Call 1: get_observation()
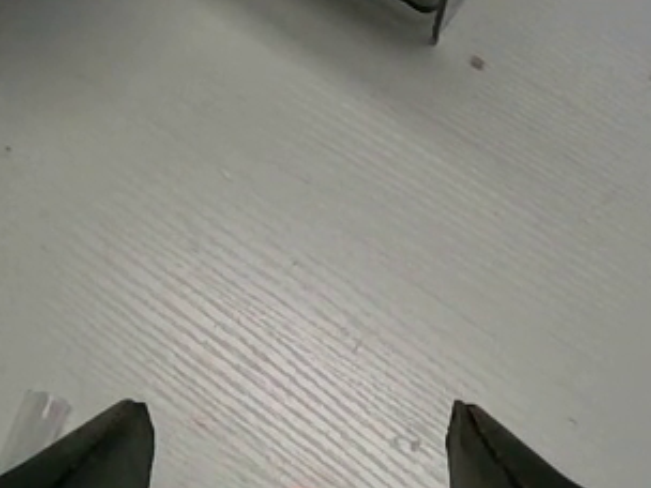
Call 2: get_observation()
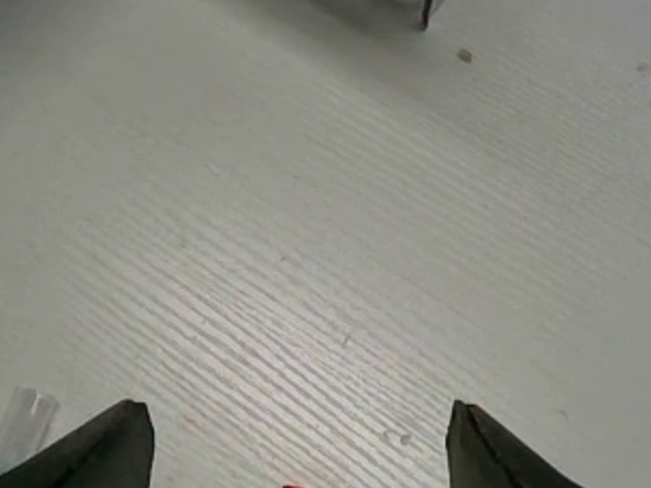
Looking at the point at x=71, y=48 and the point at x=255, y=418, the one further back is the point at x=71, y=48.
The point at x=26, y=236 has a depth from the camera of 30.9 cm.
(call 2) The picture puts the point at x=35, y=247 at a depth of 30.8 cm.
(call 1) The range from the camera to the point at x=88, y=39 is 34.3 cm.
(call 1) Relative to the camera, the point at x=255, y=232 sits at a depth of 31.6 cm.
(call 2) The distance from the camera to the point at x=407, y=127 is 33.4 cm.
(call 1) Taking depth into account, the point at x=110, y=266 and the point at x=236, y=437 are 7.9 cm apart.
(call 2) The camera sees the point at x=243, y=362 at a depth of 29.5 cm.
